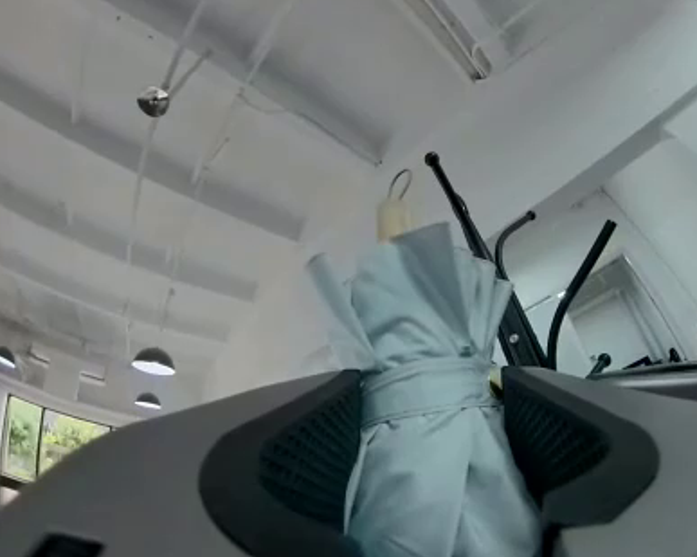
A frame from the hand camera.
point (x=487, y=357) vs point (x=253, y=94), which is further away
Point (x=253, y=94).

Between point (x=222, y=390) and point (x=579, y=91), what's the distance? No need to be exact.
6.1 m.

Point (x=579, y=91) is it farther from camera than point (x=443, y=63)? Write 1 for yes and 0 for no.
0

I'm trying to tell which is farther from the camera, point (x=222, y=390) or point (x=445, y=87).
Point (x=222, y=390).

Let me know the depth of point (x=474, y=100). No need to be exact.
1.6 m.

